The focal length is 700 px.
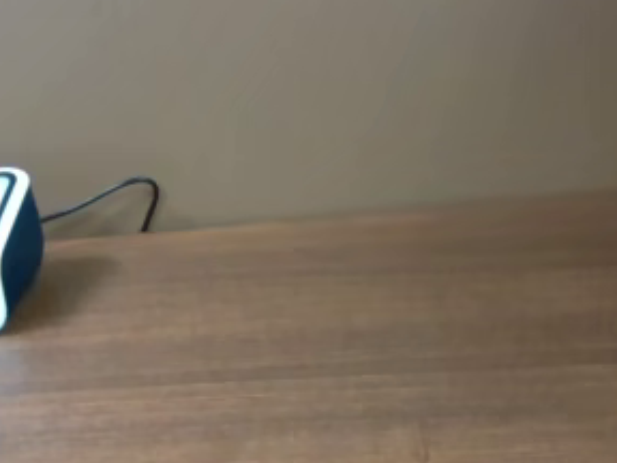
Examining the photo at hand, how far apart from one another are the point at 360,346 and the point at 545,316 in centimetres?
12.5

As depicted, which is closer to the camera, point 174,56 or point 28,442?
point 28,442

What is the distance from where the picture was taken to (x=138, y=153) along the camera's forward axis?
0.613m

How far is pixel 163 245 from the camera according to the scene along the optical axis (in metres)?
0.606

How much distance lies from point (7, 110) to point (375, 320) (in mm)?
368

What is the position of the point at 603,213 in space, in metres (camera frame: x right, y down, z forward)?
(0.250, -0.015, 0.597)

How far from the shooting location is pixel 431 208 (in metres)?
0.634

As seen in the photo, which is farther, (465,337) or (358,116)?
(358,116)

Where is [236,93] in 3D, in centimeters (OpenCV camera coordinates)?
(-6.1, -11.8, 59.3)

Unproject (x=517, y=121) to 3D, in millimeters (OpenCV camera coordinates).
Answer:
(182, -96, 612)

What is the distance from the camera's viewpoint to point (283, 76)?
589 mm

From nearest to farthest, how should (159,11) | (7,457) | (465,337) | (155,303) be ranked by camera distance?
(7,457), (465,337), (155,303), (159,11)

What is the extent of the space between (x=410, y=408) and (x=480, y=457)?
0.167ft

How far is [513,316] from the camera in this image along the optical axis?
466 millimetres

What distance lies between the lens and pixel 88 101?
592mm

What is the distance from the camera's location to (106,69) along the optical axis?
1.908 feet

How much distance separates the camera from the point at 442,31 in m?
0.577

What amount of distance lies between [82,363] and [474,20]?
15.92 inches

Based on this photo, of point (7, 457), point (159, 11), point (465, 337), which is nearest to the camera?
point (7, 457)

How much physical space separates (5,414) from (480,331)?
300 millimetres

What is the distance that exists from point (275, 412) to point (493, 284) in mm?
200

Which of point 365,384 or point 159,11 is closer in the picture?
point 365,384

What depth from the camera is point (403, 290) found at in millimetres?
506
